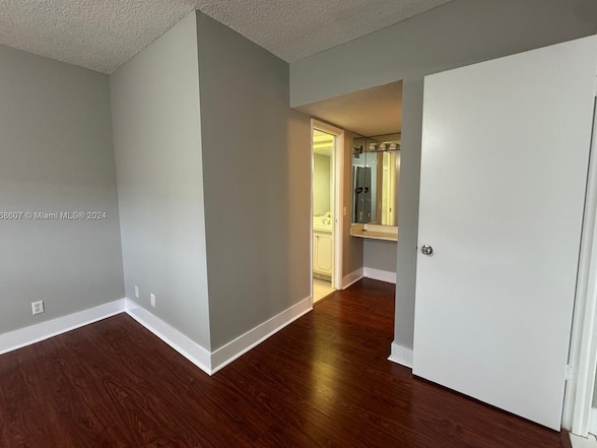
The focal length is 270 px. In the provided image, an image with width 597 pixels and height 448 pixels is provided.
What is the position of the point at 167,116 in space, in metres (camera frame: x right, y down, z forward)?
(-1.03, -0.85, 2.07)

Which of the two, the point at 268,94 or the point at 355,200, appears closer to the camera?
the point at 268,94

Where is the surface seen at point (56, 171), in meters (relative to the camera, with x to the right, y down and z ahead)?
(-2.23, -0.49, 2.46)

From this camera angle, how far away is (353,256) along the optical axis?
3876 millimetres

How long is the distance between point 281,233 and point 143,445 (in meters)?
1.70

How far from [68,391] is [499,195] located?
2.99 meters

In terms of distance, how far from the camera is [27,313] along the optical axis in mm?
2388

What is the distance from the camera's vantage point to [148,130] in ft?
7.48

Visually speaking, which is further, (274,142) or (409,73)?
(274,142)

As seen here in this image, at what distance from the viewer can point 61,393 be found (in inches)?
71.6

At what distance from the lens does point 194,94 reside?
1.80m

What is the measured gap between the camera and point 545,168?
1.35 meters

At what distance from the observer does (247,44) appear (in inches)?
81.0

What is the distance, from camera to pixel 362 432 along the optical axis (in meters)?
1.50

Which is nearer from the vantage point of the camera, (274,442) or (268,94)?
(274,442)

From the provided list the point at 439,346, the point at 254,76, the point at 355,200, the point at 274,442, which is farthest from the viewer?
the point at 355,200

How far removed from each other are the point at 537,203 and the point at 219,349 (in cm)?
224

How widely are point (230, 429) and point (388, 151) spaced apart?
141 inches

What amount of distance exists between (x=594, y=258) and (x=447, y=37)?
4.99 ft

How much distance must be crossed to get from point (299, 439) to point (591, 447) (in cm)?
150

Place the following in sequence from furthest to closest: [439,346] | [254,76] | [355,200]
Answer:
[355,200] → [254,76] → [439,346]

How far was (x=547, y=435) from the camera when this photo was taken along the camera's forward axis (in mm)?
1461

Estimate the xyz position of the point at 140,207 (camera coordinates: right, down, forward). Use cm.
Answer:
(-151, -16, 255)
